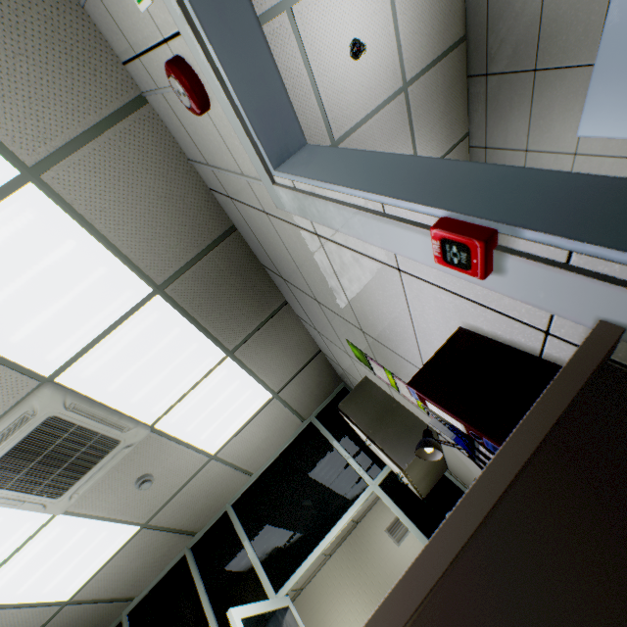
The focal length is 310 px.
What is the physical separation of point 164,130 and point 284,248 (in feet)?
3.65

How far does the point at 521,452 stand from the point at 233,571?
448 centimetres

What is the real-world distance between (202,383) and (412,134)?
11.4 feet

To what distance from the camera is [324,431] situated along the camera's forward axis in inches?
171

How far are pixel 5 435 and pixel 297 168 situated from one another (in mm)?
2726

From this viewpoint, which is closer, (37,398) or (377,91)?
(37,398)

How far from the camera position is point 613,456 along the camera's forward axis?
0.57m

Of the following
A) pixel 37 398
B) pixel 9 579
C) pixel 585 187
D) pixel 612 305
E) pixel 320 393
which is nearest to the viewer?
pixel 612 305

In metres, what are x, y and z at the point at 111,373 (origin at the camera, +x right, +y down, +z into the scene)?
(-1.64, 0.49, 2.54)

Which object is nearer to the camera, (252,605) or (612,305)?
(612,305)

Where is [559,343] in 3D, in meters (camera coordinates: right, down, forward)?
(0.63, 0.08, 0.81)

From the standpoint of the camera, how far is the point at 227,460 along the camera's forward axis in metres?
3.89

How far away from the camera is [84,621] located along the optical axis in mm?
3592

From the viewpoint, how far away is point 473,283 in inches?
33.9

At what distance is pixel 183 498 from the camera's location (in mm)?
3703

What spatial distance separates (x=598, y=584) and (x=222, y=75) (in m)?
1.59

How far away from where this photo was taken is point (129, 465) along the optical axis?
120 inches

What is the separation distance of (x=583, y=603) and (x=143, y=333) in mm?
2766

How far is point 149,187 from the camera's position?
2.15 m

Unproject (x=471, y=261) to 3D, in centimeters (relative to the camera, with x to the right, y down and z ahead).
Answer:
(38, -13, 75)

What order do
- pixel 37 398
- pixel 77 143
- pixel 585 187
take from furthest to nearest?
pixel 37 398
pixel 77 143
pixel 585 187

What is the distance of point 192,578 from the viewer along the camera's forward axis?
3883mm

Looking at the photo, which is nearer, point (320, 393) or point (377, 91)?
point (377, 91)
